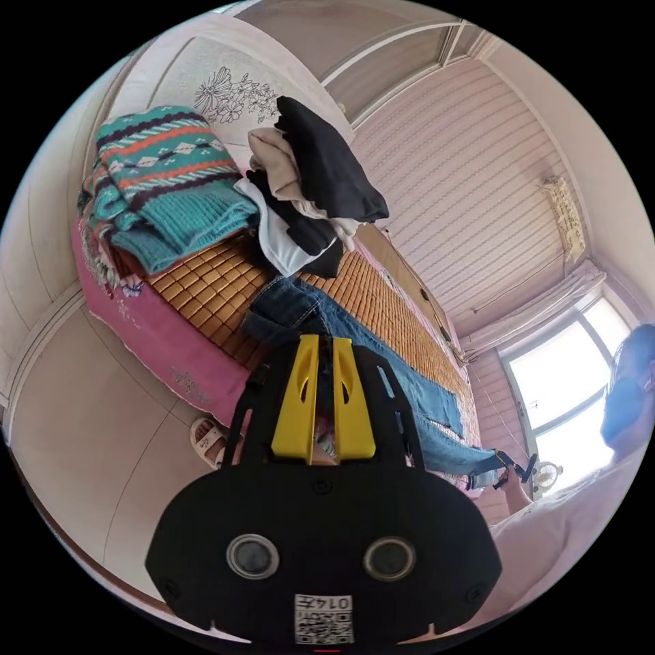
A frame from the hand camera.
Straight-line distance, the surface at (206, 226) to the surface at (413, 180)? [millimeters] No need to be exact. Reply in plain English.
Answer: The distance separating the surface at (206, 226) and the surface at (413, 180) is roughly 2244 mm.
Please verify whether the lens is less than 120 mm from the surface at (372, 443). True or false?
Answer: true
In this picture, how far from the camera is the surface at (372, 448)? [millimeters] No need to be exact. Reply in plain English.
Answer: The camera is separated from the surface at (372, 448) by 62 mm.
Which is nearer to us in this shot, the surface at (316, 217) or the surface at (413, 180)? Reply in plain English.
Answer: Of the surface at (316, 217) and the surface at (413, 180), nearest the camera position is the surface at (316, 217).
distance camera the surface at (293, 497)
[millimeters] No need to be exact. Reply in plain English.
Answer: From the viewpoint of this photo, the surface at (293, 497) is 43 mm away.
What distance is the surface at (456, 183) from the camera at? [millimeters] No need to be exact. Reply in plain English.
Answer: The surface at (456, 183) has a depth from the camera of 1413 mm.
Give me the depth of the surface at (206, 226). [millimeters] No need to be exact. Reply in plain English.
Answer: The depth of the surface at (206, 226) is 226 mm.
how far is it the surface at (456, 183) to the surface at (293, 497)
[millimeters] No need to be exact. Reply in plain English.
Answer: The estimated distance from the surface at (293, 497) to the surface at (456, 183) is 2565 mm.
